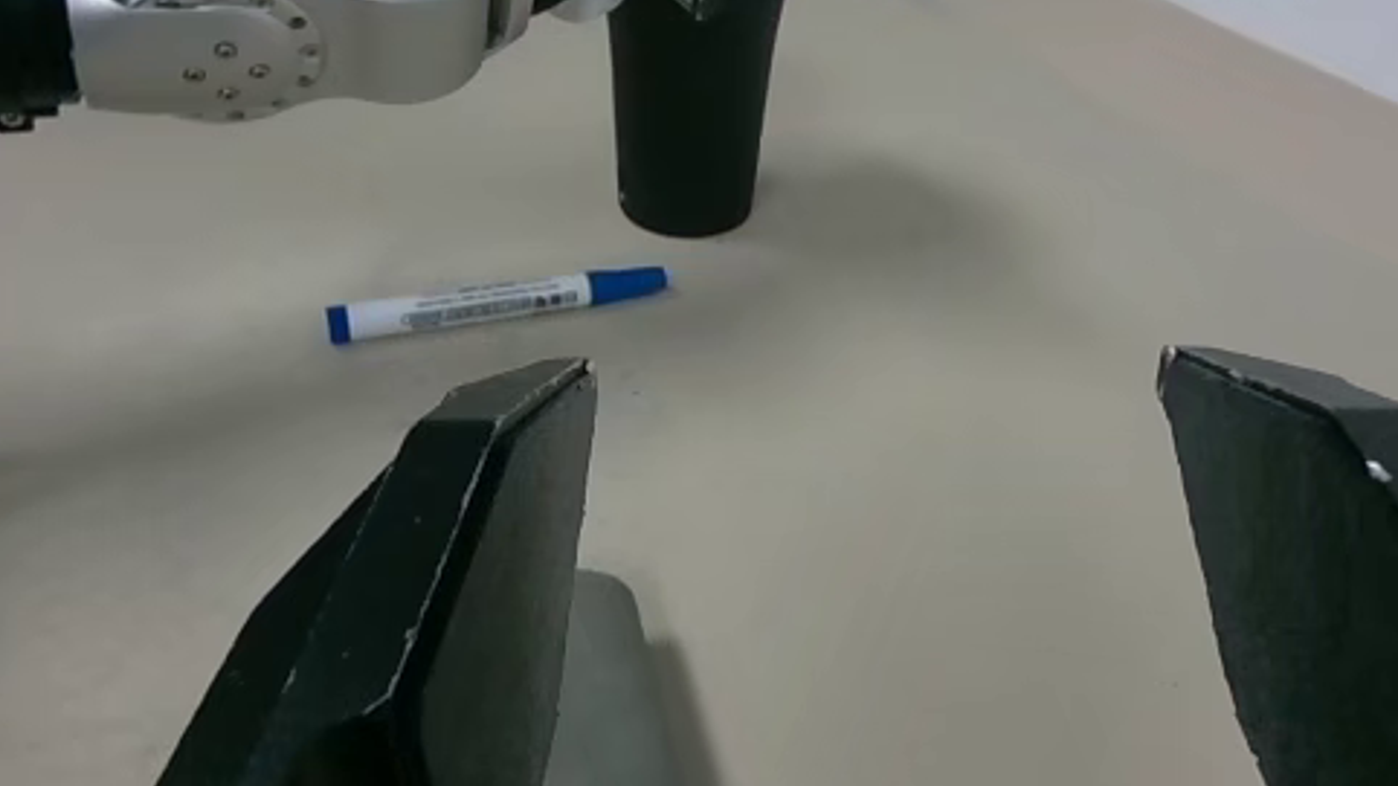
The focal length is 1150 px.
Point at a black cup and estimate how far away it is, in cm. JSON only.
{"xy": [691, 73], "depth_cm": 43.5}
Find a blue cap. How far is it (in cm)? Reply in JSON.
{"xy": [633, 282], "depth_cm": 41.9}
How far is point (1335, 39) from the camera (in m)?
0.710
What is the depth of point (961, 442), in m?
0.354
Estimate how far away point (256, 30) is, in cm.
29.7
